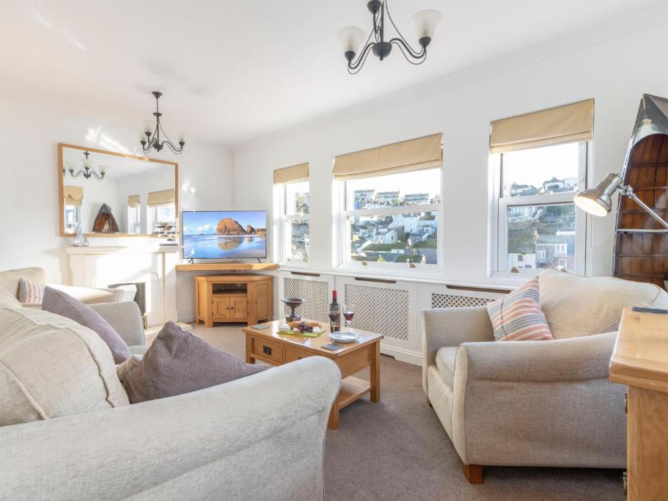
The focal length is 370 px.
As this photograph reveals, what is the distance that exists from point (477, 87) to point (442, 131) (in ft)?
1.37

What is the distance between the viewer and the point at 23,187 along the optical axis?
3415 mm

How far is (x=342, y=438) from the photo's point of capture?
6.64 feet

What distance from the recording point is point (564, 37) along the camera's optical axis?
2582 millimetres

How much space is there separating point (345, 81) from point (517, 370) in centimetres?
263

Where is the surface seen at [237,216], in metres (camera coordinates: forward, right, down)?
(4.83, -1.27, -0.45)

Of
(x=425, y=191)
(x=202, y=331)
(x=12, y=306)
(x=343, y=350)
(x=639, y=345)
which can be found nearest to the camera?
(x=639, y=345)

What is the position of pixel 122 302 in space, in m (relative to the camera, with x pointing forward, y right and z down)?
(2.40, -1.41, 0.35)

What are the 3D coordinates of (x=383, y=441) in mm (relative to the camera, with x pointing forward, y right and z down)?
(1995, 265, 1024)

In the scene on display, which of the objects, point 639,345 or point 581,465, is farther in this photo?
point 581,465

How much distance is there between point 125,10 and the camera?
2.14 metres

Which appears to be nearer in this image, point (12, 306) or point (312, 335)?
point (12, 306)

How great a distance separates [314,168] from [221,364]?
3506 mm

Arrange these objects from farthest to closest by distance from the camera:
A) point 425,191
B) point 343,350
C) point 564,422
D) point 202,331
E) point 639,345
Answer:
point 202,331 → point 425,191 → point 343,350 → point 564,422 → point 639,345

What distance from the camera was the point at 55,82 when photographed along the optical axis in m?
3.03

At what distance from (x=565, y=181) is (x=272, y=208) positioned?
3.22 m

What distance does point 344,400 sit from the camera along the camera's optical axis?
224 cm

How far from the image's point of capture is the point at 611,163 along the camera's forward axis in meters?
2.48

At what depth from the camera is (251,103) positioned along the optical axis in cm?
365

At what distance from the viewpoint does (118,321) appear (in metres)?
2.34

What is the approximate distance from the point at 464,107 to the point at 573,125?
82 cm

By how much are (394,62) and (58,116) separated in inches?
131
